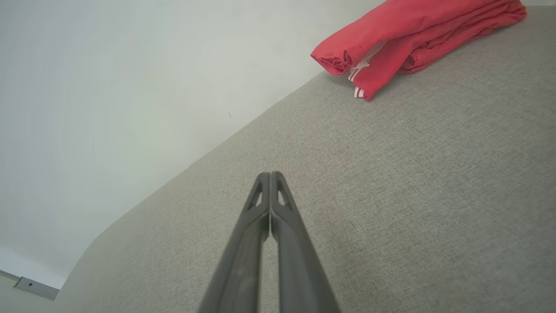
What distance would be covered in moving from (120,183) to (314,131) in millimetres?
736

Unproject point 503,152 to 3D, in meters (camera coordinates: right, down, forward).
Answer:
(0.159, -0.015, 0.144)

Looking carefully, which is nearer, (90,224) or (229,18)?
(229,18)

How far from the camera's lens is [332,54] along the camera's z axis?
287 millimetres

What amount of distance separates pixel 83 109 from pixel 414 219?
2.623ft

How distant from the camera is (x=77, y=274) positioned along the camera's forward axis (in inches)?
18.17

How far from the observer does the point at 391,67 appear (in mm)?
233

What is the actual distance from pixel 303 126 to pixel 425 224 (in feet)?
0.65

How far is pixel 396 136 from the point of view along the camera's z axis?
0.662 feet

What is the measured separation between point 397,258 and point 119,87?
71.2 cm

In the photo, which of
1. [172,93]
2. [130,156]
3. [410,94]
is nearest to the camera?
[410,94]

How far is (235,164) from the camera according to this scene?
1.121 ft

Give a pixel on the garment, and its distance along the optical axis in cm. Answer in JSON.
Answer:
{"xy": [412, 30], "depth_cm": 21.6}

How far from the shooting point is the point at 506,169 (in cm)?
13.7

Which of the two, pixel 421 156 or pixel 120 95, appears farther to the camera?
pixel 120 95

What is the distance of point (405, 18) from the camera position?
21.7 cm

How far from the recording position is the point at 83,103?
567 millimetres

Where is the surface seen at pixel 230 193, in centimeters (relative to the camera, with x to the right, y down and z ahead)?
(-6.5, 2.8, 28.9)
